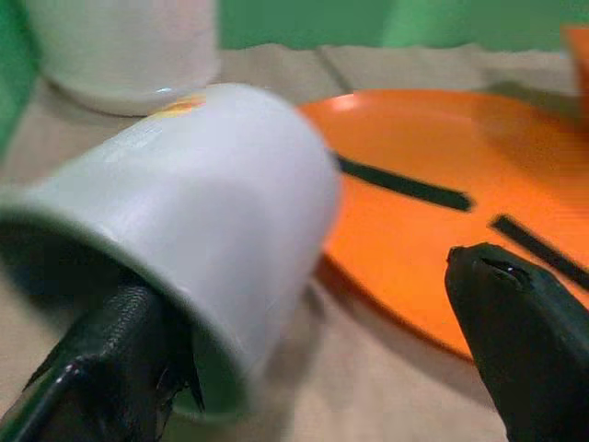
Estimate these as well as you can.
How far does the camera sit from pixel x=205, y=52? approx. 24.5 centimetres
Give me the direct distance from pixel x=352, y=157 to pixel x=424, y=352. approx. 12.5 centimetres
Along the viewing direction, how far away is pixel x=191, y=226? approx. 8.3 centimetres
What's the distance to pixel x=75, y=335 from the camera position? approx. 6.3 centimetres
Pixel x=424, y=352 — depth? approx. 16.2 centimetres
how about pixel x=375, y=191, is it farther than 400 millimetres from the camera no
